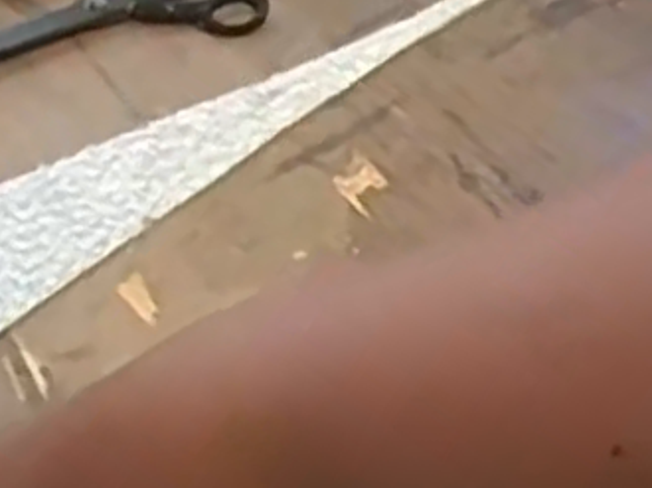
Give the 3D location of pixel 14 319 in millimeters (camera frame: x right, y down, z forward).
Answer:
(-141, 34, 516)

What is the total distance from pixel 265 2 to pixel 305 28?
30 millimetres

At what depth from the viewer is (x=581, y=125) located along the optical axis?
0.60 meters

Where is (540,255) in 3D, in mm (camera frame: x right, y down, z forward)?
(41, 2, 226)

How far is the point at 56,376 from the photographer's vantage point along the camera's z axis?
0.50 metres

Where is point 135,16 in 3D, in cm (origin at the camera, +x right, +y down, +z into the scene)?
(-11.0, -13.1, 65.6)

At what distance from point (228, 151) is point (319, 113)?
52 mm

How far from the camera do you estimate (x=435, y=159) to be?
59.3 centimetres

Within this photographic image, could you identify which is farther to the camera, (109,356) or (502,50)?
(502,50)

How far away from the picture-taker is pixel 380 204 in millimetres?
573

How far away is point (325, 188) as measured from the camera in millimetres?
576

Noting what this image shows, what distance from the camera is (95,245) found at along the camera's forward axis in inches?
21.45

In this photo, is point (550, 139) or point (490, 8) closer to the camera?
point (550, 139)

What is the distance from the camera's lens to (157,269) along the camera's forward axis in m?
0.54

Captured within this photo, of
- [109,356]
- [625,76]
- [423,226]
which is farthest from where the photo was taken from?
[625,76]

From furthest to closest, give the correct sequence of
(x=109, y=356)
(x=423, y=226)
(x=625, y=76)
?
(x=625, y=76)
(x=423, y=226)
(x=109, y=356)

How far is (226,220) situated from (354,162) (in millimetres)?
75

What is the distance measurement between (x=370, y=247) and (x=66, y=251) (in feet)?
0.47

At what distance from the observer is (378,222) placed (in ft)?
1.85

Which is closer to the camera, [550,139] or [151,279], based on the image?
[151,279]

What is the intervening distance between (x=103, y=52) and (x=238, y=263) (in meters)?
0.17

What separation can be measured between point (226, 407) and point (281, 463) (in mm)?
19

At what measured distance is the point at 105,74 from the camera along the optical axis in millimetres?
630
